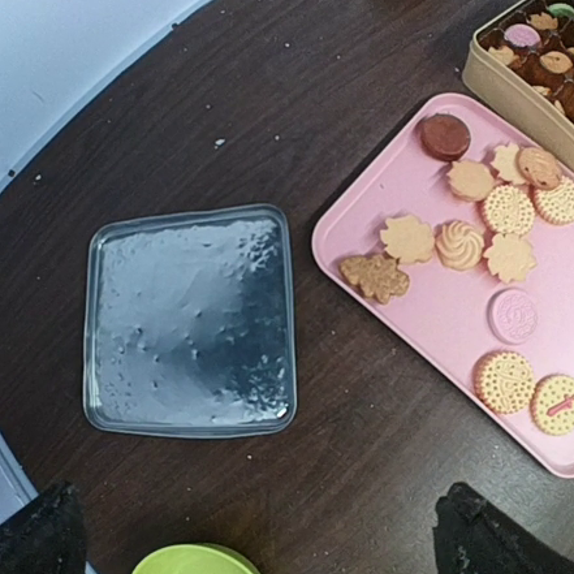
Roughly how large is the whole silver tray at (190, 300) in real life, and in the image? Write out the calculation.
Real span ~ 19.1 cm
Edges: (183, 214), (191, 436)
Span in the image = sqrt((191 - 183)**2 + (436 - 214)**2) = 222 px
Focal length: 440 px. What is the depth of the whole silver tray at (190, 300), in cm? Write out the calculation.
Depth = focal length * real span / span in the image = 440 * 19.1 / 222 = 37.9 cm
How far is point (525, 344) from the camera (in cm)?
30.1
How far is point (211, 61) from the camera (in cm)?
43.4
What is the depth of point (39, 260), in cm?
41.5
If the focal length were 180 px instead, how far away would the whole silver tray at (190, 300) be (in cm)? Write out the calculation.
Depth = focal length * real span / span in the image = 180 * 19.1 / 222 = 15.5 cm
